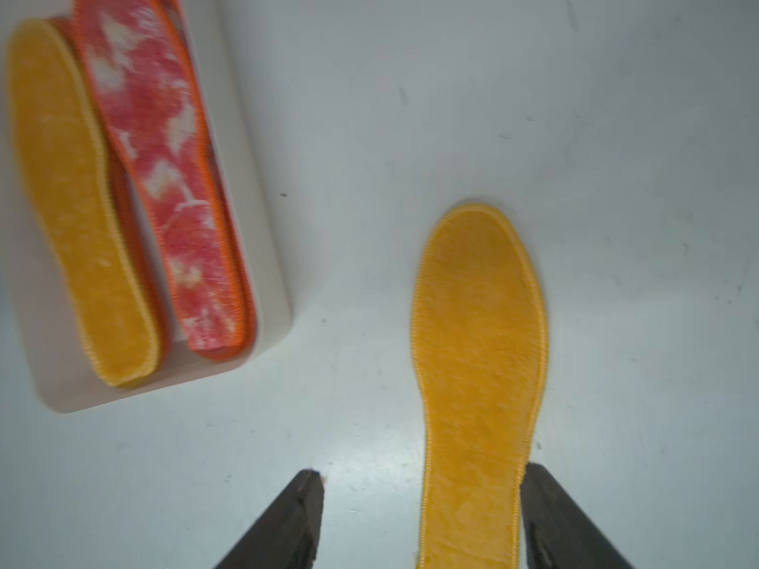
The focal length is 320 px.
After mirroring the image left-to-right, would the orange-edged insole at pixel (134, 54) sit to the left or right of the yellow insole at pixel (478, 330)? right
Would the orange-edged insole at pixel (134, 54) be left of centre in a horizontally flipped copy of this image? no
